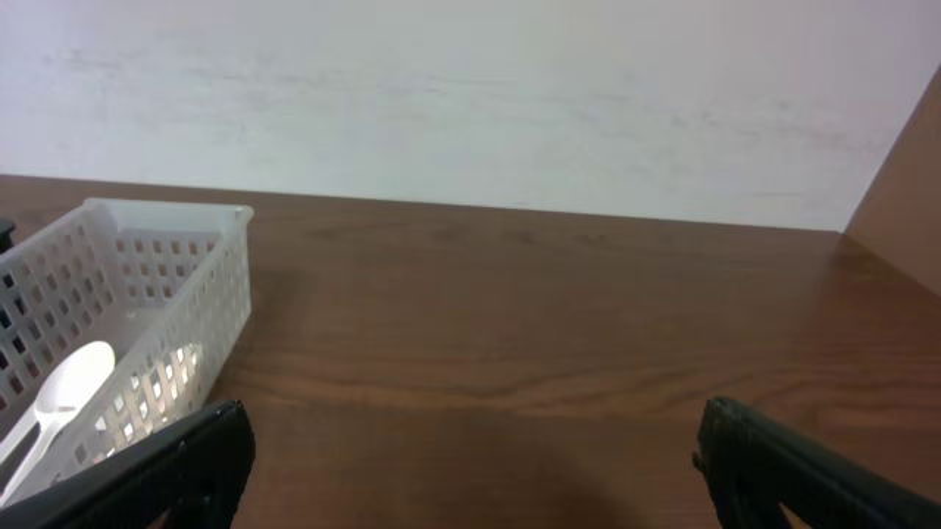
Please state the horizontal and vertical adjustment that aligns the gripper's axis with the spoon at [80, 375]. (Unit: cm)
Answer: To line the gripper up with the spoon at [80, 375] in its own frame, it should move 24.5 cm left and 11.8 cm down.
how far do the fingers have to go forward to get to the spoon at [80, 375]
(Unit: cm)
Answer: The spoon at [80, 375] lies ahead of the gripper tips, along the gripper axis, by 16.8 cm.
